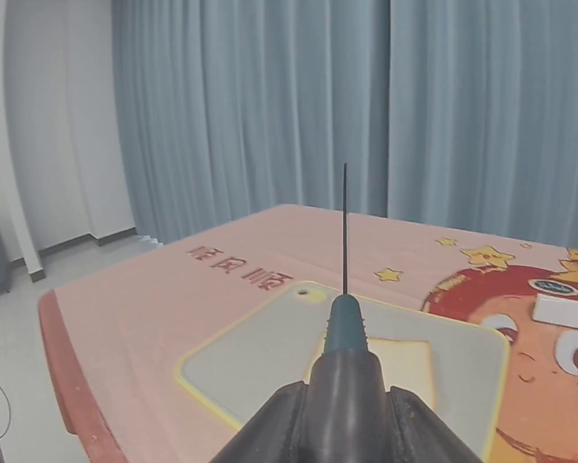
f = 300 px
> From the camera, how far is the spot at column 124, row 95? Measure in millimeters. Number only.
2663
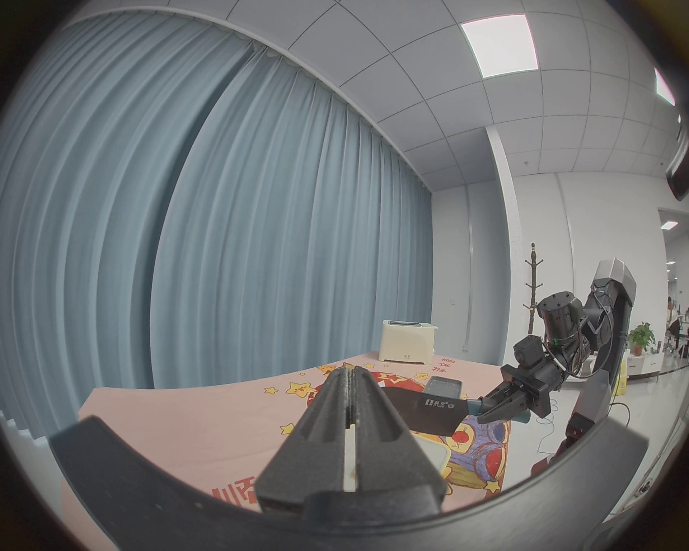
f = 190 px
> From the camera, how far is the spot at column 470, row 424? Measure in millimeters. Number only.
285
